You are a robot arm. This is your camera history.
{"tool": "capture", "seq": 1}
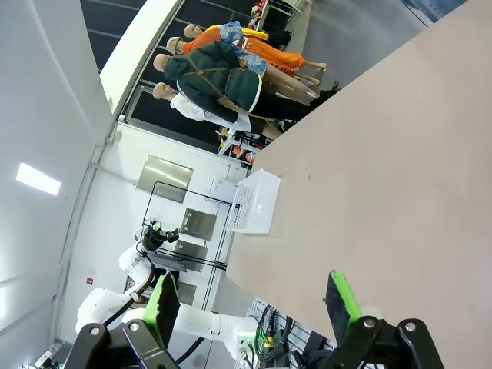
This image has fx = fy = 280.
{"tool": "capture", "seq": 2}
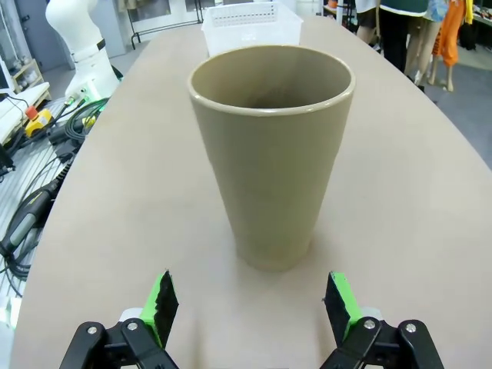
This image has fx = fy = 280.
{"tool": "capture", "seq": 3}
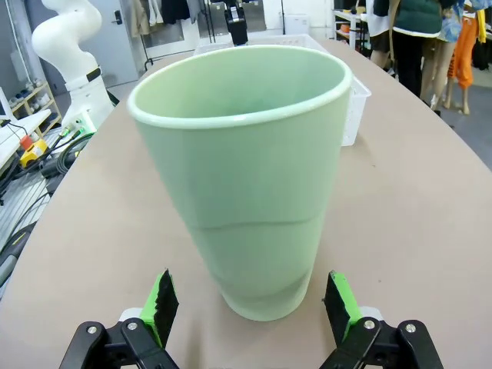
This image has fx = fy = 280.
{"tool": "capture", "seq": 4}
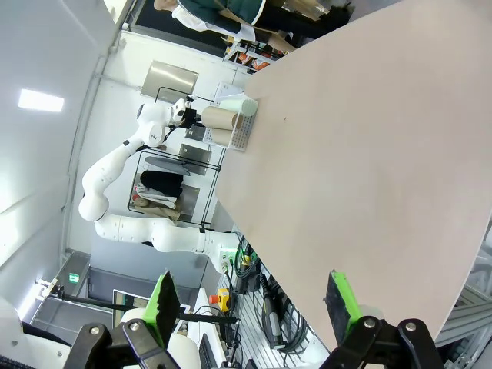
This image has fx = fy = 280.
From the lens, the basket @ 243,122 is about 96 centimetres away.
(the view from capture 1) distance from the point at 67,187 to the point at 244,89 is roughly 248 centimetres
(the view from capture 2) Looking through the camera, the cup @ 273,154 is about 13 centimetres away.
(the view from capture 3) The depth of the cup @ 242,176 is 8 centimetres.
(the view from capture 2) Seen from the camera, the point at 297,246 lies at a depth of 21 centimetres.
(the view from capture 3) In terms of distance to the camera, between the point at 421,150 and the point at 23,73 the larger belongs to the point at 23,73.
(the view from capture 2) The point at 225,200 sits 18 centimetres from the camera.
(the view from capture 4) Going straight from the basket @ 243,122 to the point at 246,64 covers 285 centimetres.
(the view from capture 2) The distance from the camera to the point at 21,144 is 64 centimetres.
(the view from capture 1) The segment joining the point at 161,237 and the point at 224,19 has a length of 536 centimetres.
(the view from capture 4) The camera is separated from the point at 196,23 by 204 centimetres.
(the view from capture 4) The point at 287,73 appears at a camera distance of 80 centimetres.
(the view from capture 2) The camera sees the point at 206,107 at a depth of 12 centimetres.
